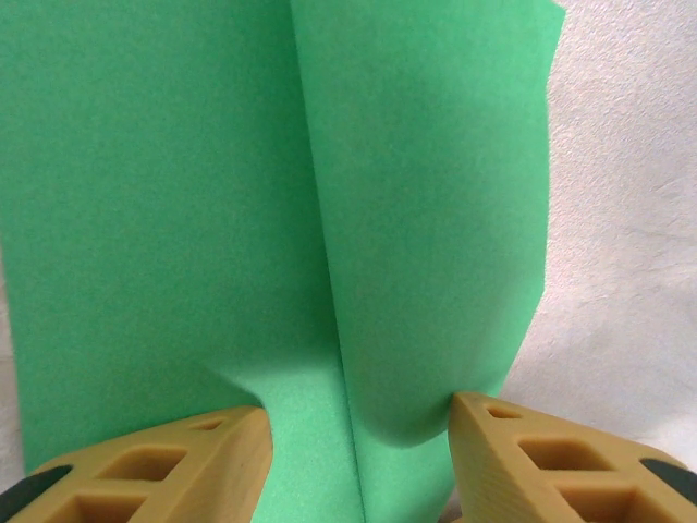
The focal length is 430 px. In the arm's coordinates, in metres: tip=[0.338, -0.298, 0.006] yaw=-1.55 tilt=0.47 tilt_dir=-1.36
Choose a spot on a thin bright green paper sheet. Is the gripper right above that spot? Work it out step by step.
Thin bright green paper sheet: at (182, 136)
Spot straight below the gripper: (344, 409)
Gap right in the image ≈ -0.026 m
Gap up in the image ≈ 0.060 m
Image right, in the arm's axes = (cos(yaw), sin(yaw)) = (cos(-1.55), sin(-1.55)) = (0.021, -1.000)
Image up, in the arm's axes = (-sin(yaw), cos(yaw)) = (1.000, 0.021)
Move = gap right × image right + gap up × image up = -0.026 × (0.021, -1.000) + 0.060 × (1.000, 0.021) = (0.059, 0.027) m
Target = tip + move = (0.338, -0.298) + (0.059, 0.027) = (0.397, -0.271) m
Length of the move = √(0.059² + 0.027²) = 0.065 m
Lined up (within 0.02 m)? 0.065 ≥ 0.02, so no
